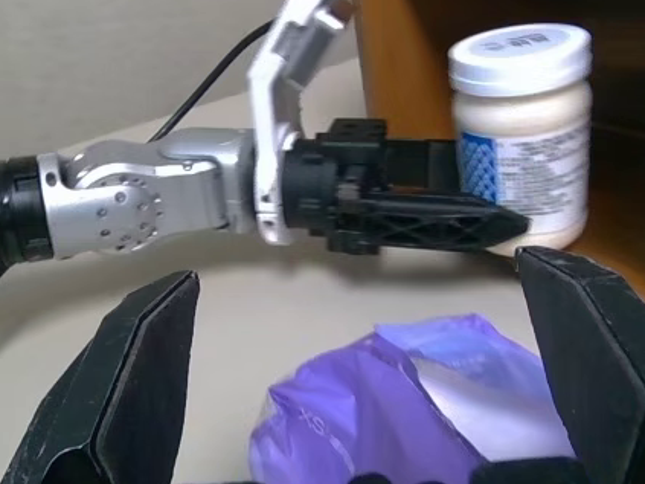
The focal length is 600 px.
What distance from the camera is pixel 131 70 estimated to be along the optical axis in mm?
850

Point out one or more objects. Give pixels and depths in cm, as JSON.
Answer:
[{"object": "purple box", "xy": [442, 397], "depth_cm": 14.1}]

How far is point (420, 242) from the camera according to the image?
0.272 m

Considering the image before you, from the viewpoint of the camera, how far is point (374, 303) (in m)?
0.283

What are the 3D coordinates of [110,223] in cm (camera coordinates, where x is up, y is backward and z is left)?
(0.8, -27.0, 9.8)

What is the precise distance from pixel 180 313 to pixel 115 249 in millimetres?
198

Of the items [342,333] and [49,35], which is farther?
[49,35]

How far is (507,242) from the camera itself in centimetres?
26.8

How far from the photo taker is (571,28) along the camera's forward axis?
0.248 meters

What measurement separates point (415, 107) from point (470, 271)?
106 millimetres

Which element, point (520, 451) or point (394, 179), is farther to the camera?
point (394, 179)

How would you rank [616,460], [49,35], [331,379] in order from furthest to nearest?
[49,35]
[331,379]
[616,460]

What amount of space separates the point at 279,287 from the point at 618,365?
232 mm

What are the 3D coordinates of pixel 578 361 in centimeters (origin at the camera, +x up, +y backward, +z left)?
(-1.7, -8.6, -3.6)

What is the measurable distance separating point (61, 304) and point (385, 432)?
23.3cm

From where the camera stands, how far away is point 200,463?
0.655ft

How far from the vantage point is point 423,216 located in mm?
262

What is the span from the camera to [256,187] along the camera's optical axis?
0.902 ft
